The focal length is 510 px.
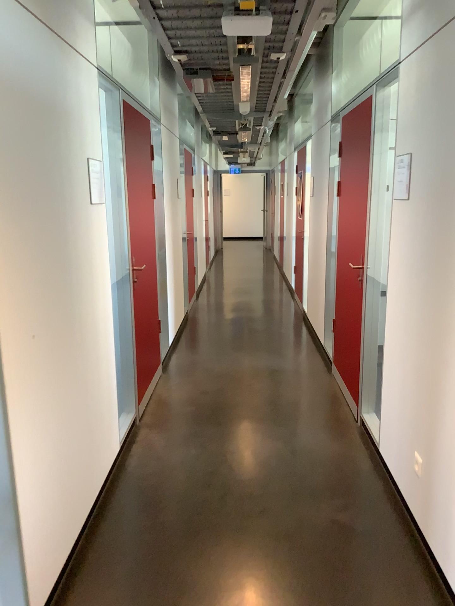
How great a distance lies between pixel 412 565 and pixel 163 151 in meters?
3.89

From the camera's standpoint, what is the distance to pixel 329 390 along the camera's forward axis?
397 centimetres

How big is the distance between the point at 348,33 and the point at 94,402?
13.2ft

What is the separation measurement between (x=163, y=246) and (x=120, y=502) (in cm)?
255

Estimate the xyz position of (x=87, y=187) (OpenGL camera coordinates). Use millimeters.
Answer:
(-654, 516, -2385)

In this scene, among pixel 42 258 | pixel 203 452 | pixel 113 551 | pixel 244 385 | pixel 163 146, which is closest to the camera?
pixel 42 258

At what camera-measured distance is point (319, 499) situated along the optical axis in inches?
101

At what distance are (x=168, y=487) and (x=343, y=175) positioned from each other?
257 cm

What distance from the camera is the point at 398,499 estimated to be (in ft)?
8.31

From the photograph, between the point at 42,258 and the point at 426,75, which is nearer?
the point at 42,258

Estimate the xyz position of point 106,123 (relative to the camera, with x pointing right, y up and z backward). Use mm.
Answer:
(-660, 955, -2789)

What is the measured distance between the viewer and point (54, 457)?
1.90 m

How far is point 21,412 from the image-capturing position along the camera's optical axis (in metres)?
1.64

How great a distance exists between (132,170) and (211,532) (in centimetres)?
231

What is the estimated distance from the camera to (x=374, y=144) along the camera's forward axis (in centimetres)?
315

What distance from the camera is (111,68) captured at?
4090 millimetres

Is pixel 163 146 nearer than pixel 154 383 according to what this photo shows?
No

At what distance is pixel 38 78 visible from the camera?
179 centimetres

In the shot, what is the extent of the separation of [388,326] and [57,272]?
151 cm

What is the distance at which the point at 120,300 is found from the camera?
3.19 meters

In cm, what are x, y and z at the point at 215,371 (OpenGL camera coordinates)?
(-9, -66, -442)

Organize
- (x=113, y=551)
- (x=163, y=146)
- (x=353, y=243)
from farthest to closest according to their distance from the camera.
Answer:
(x=163, y=146) → (x=353, y=243) → (x=113, y=551)

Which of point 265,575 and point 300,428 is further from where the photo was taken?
point 300,428
